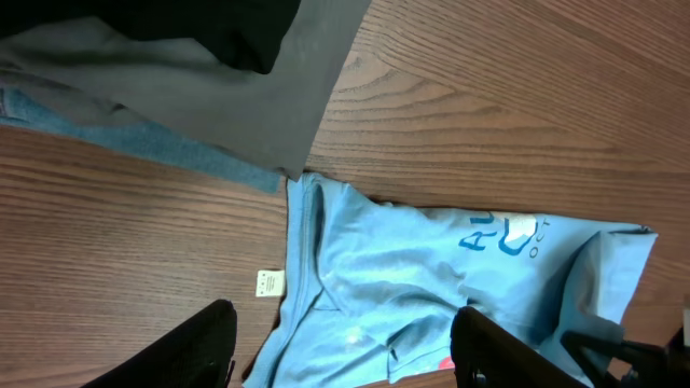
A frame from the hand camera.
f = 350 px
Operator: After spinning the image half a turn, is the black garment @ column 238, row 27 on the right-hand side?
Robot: yes
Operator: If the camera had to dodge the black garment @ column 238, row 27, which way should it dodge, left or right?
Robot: right
